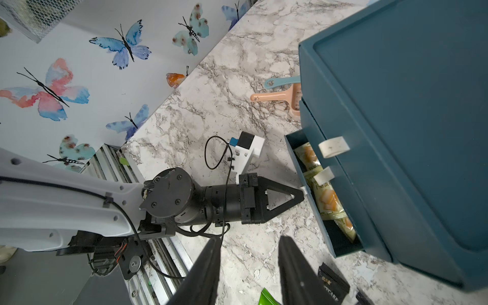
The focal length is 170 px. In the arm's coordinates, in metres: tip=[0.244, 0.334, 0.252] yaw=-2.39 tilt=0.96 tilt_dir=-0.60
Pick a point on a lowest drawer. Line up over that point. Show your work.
Lowest drawer: at (349, 250)
Going straight down, the gripper lands at: (286, 245)
Gap right in the image: about 0.089 m
Gap up in the image: about -0.005 m
Image right, in the arm's axes = (cos(yaw), sin(yaw)) = (cos(-2.39), sin(-2.39)) = (-0.731, -0.683)
Image up, in the arm's axes = (-sin(yaw), cos(yaw)) = (0.683, -0.731)
Move = gap right * image right + gap up * image up = 0.089 * (-0.731, -0.683) + (-0.005) * (0.683, -0.731) = (-0.068, -0.057) m
Goal = tip + move = (0.244, 0.334) + (-0.068, -0.057) = (0.176, 0.277) m
Length of the move = sqrt((-0.068)^2 + (-0.057)^2) = 0.089 m
Lined up before moving (within 0.02 m)? 0.089 >= 0.02, so no
